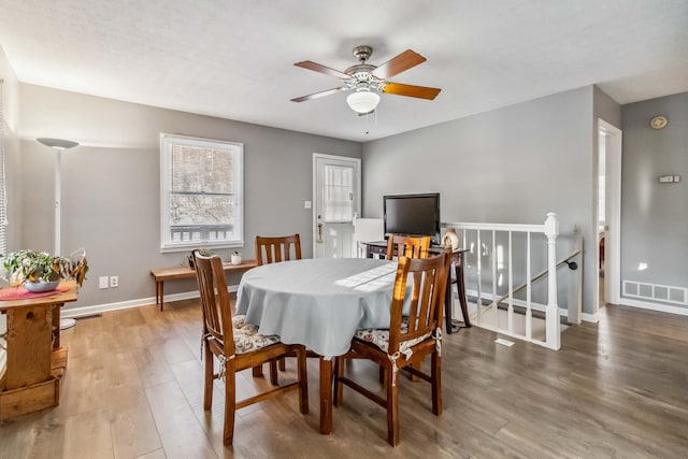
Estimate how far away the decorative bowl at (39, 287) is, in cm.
210.4
